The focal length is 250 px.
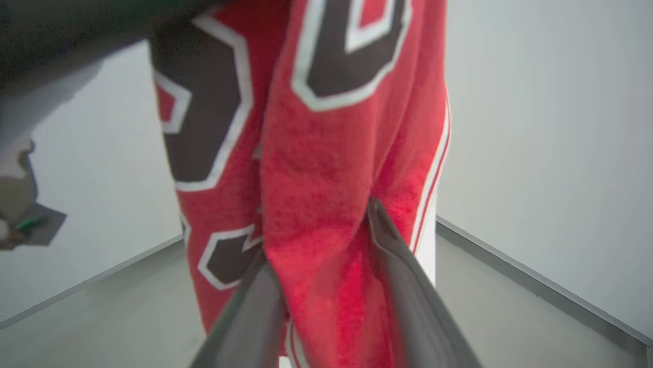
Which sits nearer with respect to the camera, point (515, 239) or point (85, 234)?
point (85, 234)

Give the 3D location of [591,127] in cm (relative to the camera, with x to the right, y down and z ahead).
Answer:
(46.4, -9.9, 41.5)

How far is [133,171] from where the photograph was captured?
0.469 meters

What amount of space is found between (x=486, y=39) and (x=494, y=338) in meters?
0.616

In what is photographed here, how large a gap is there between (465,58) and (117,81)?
63.8cm

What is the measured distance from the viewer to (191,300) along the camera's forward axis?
1.853 ft

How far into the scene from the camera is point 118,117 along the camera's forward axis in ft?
1.358

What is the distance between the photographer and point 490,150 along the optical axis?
547 millimetres

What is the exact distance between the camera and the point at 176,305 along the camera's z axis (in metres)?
0.552

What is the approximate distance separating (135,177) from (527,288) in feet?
3.024

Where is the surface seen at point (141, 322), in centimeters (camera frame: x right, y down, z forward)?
(-39.5, 29.6, 51.9)

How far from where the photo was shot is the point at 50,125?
0.342 meters

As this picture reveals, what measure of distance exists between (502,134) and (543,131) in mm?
69

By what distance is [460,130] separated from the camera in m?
0.573

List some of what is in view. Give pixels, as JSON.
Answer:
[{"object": "jersey", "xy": [326, 154]}]

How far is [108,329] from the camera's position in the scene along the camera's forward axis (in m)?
0.504

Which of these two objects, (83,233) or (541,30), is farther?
(83,233)

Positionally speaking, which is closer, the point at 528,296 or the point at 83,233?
the point at 83,233
